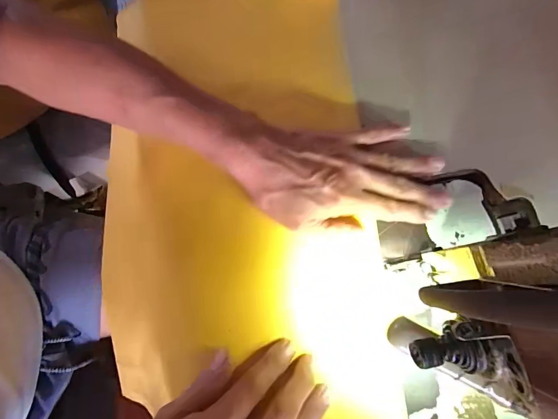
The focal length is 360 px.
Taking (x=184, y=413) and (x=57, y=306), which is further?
(x=57, y=306)

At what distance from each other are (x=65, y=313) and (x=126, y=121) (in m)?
0.270

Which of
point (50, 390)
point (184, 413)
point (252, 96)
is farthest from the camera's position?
point (50, 390)

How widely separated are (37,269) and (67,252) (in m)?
0.038

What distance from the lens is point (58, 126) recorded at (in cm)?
69.3

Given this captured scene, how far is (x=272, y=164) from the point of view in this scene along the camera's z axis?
0.885ft

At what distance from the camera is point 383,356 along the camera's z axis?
29.8cm

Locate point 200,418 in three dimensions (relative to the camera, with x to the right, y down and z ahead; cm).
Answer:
(-5.3, 13.7, 23.5)

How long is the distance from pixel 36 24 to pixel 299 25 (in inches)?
8.96

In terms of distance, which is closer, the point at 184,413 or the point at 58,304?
the point at 184,413

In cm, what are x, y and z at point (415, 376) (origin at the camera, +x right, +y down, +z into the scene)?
(10.2, 12.7, 29.5)

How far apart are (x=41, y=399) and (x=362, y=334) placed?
36.3cm

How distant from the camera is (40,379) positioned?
1.263 ft

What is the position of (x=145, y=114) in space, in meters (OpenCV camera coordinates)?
(-0.107, -0.076, 0.269)

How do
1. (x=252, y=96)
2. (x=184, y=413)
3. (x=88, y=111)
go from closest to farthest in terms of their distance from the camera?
(x=184, y=413) < (x=88, y=111) < (x=252, y=96)

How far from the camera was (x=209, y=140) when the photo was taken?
26.6 centimetres

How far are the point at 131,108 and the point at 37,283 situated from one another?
0.270m

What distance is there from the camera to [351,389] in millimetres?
293

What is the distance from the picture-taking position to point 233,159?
0.269 meters

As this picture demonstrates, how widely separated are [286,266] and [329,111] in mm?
147

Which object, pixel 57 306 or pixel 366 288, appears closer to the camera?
pixel 366 288

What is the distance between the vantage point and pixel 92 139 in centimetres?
71.5

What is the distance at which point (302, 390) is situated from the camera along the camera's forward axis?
26.2 centimetres
